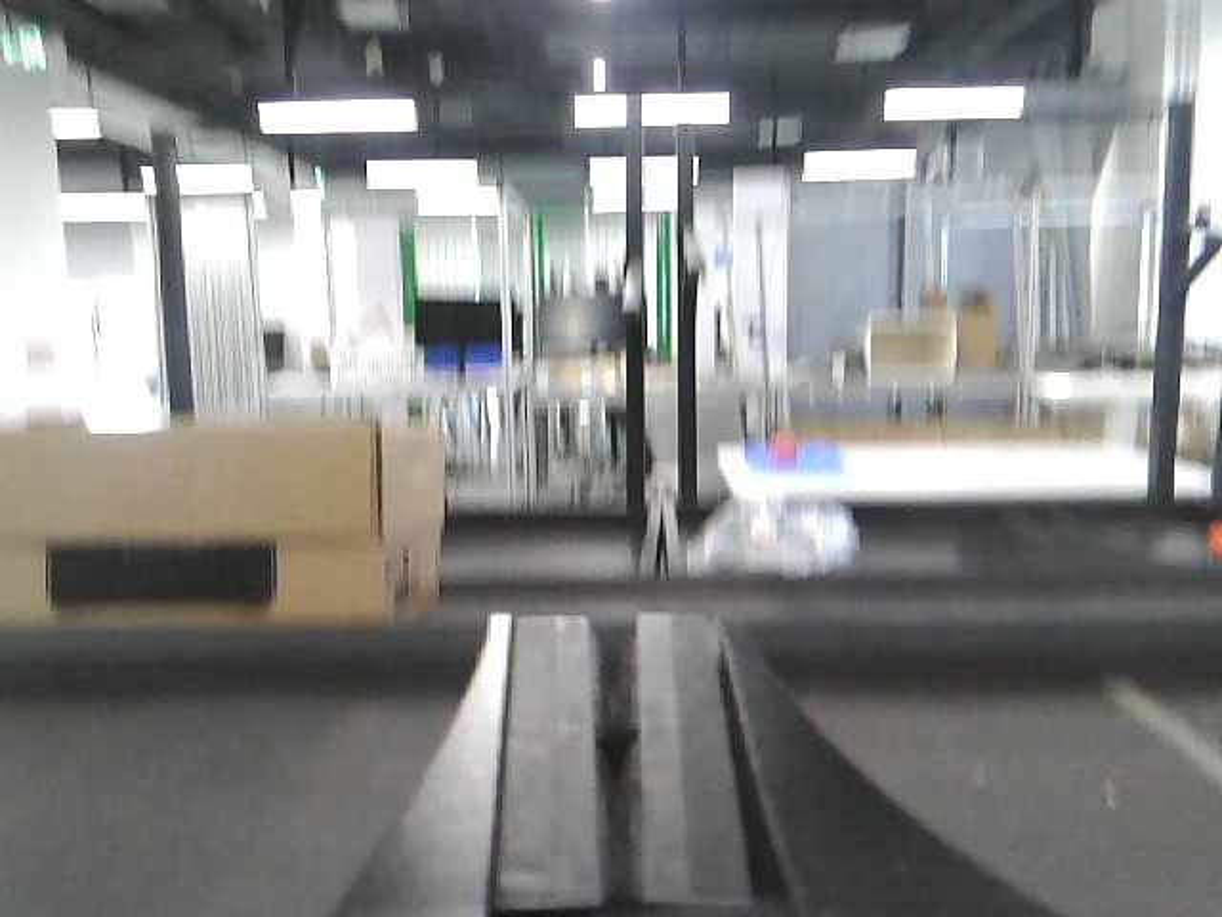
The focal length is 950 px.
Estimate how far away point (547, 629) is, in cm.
10.4
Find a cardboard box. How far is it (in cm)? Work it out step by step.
Pixel: (277, 482)
Endpoints: (222, 427), (222, 540)
Span in the image = 540 - 427 = 113 px
True span: about 11.8 cm
Depth = focal length * true span / span in the image = 950 * 11.8 / 113 = 99.2 cm
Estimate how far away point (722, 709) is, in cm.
9.3
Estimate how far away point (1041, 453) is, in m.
2.372
